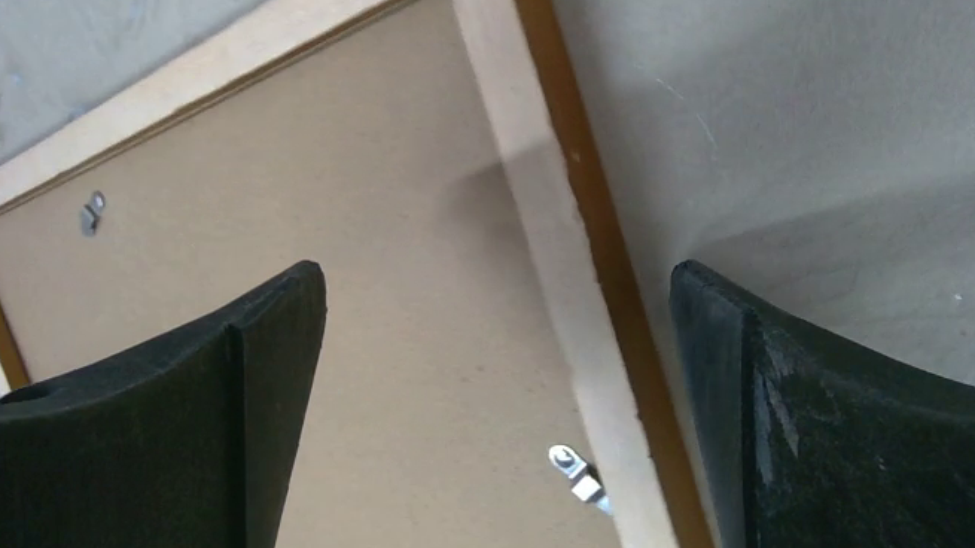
Operator: Should the TCP slide left or right to align with the metal clip located at x=578, y=469?
Robot: right
